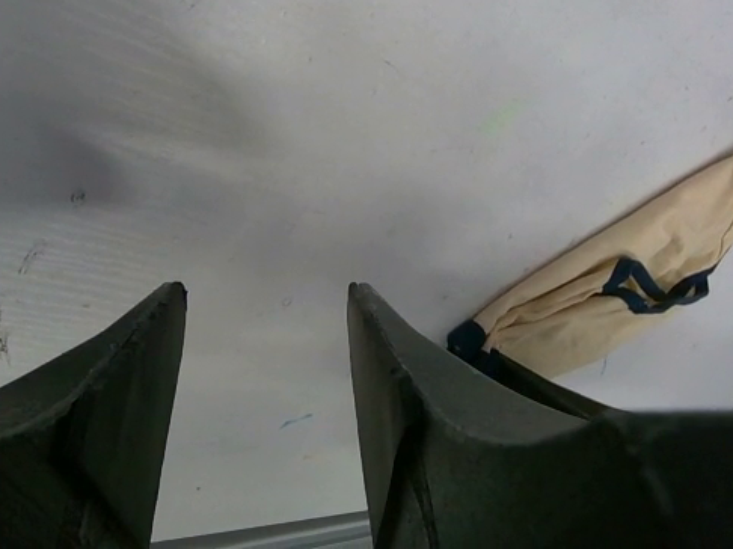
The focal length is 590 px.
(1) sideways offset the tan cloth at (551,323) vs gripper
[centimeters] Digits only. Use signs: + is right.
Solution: +14.1
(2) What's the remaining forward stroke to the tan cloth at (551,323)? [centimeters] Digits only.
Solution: 7.3
